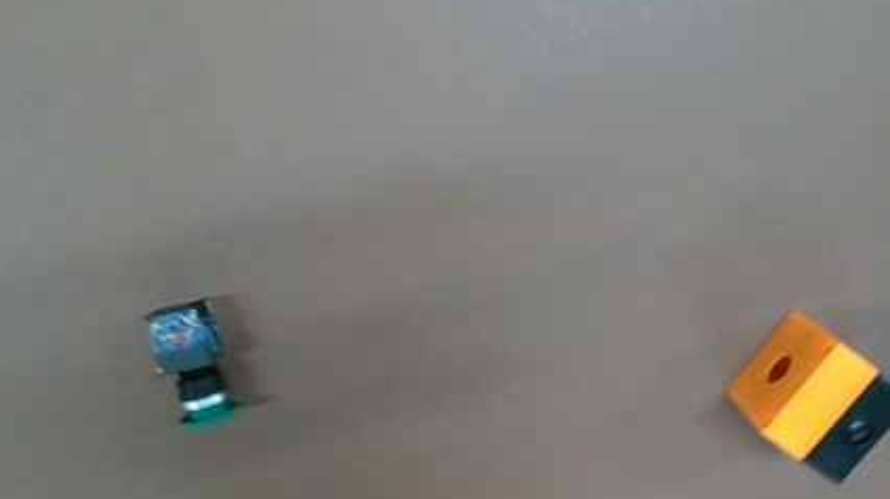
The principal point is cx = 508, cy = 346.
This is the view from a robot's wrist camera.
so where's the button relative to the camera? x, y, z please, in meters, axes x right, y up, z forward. (-0.199, -0.012, 0.512)
